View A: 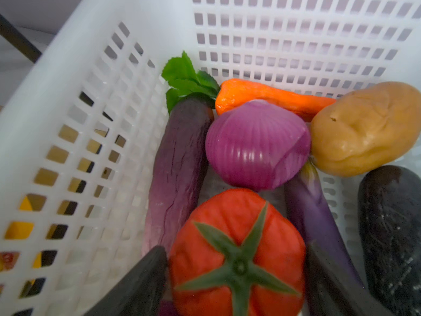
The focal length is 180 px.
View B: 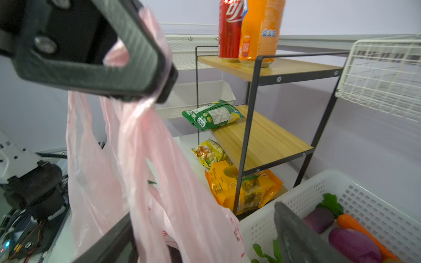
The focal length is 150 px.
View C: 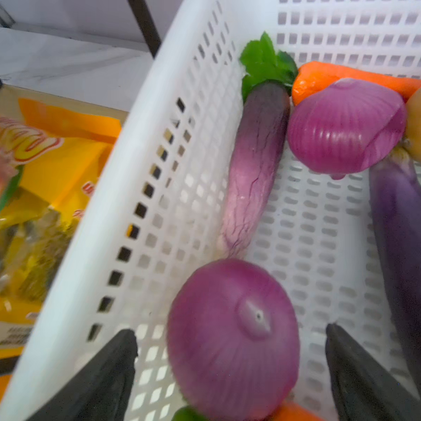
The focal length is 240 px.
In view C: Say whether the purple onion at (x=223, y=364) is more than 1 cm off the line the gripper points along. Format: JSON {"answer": true}
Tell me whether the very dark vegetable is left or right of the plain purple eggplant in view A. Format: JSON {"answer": "right"}
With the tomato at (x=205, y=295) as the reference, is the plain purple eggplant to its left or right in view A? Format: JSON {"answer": "right"}
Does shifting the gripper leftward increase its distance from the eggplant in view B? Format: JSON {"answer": true}
